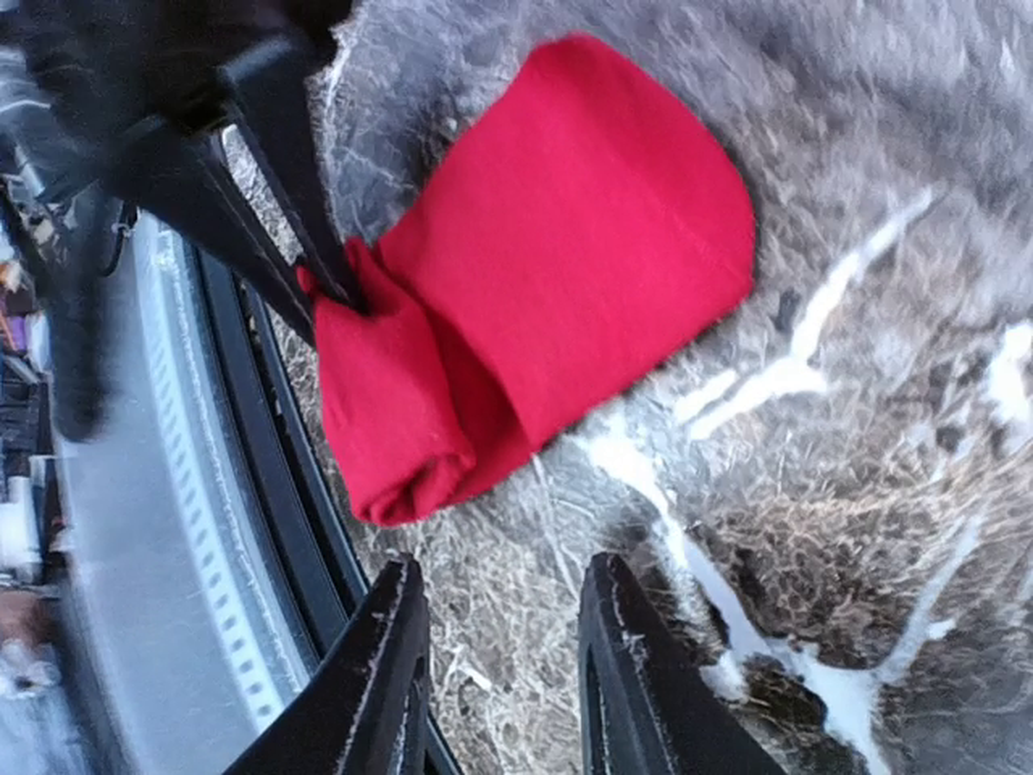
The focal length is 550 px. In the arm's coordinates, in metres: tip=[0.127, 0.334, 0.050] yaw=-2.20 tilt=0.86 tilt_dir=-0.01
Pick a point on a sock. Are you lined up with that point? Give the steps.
Sock: at (565, 242)
Spot straight below the gripper: (619, 536)
Offset right in the picture ~ -0.010 m
Offset up in the picture ~ 0.065 m
Picture right, in the arm's axes = (cos(yaw), sin(yaw)) = (cos(-2.20), sin(-2.20)) = (-0.589, -0.808)
Picture up, in the arm's axes = (-sin(yaw), cos(yaw)) = (0.808, -0.589)
Move = offset right * picture right + offset up * picture up = -0.010 * (-0.589, -0.808) + 0.065 * (0.808, -0.589) = (0.058, -0.030) m
Goal = tip + move = (0.127, 0.334) + (0.058, -0.030) = (0.185, 0.304) m
Length of the move = sqrt(0.058**2 + (-0.030)**2) = 0.065 m
Lined up (within 0.02 m)? 0.065 >= 0.02, so no
